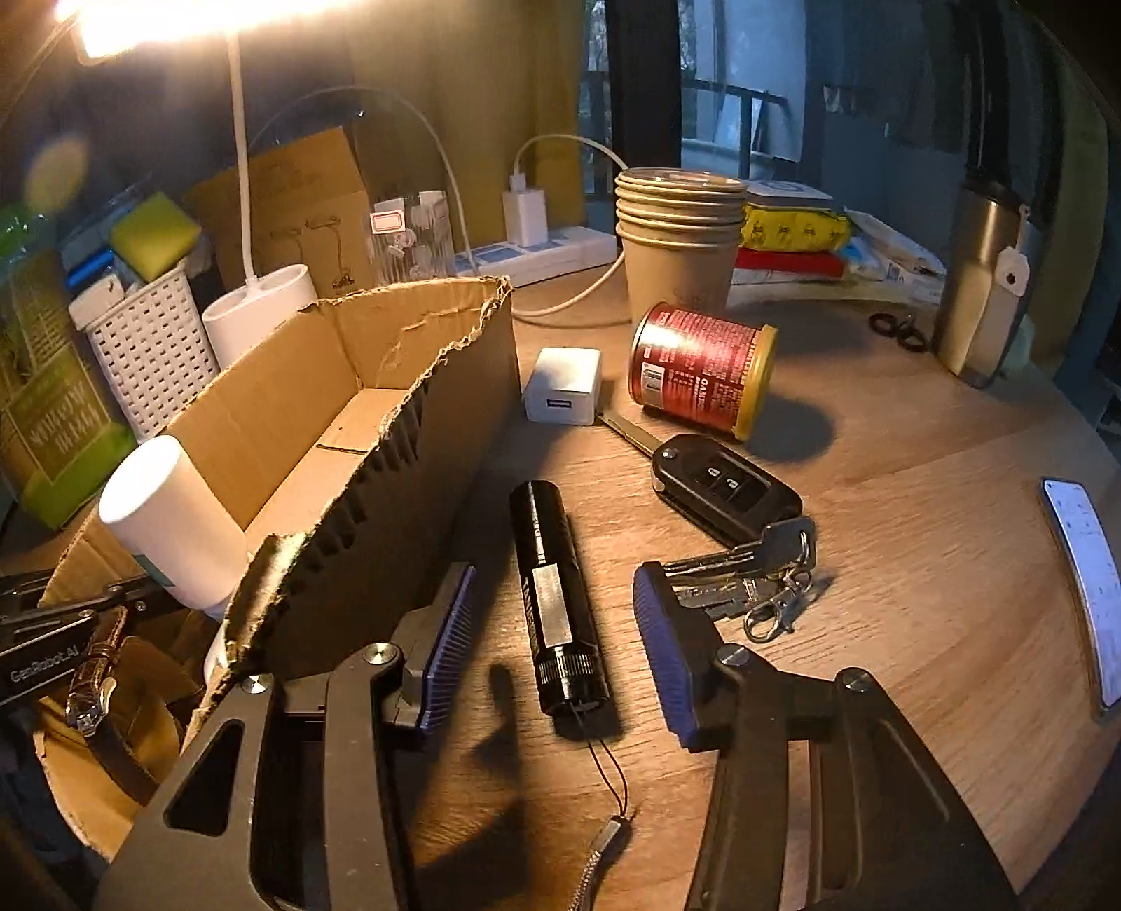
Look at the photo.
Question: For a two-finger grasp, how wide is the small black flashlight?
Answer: 2.0 centimeters

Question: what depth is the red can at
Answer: 17.8 centimeters

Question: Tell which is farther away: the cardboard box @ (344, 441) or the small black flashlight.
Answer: the cardboard box

